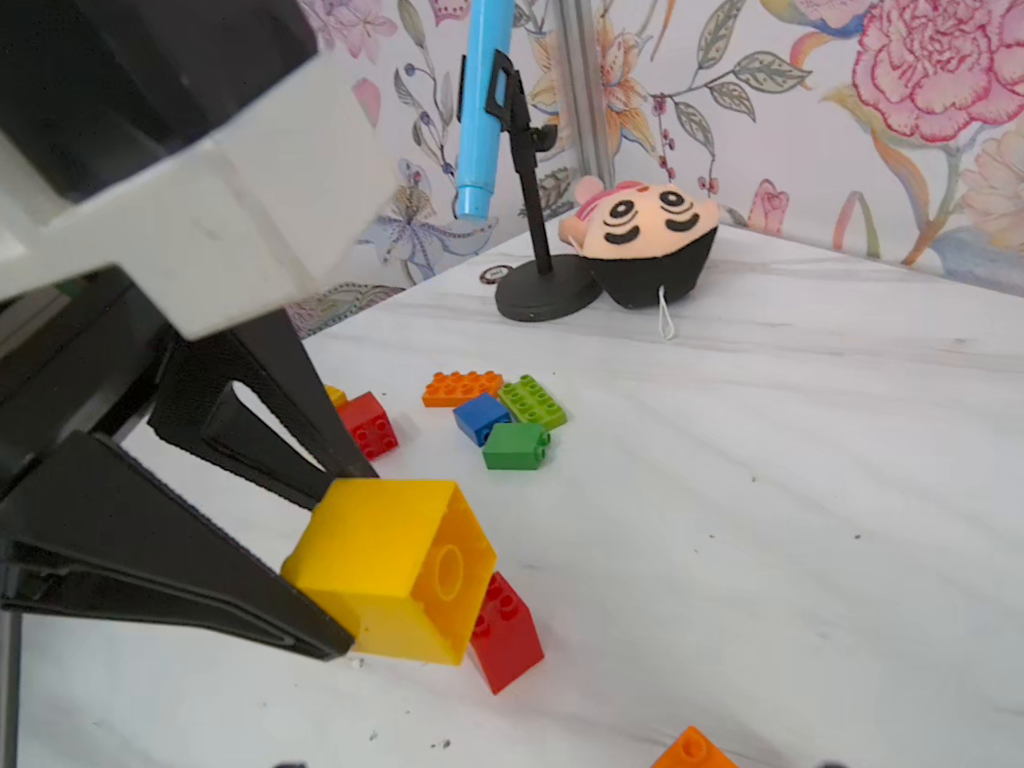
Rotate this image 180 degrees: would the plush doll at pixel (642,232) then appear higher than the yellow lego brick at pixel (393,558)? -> no
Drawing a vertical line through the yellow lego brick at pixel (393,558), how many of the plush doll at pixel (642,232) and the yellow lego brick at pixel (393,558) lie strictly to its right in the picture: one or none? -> one
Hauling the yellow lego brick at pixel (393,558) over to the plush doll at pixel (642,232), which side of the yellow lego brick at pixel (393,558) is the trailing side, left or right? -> left
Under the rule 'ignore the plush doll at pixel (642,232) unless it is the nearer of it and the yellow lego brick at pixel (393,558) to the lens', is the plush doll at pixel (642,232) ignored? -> yes
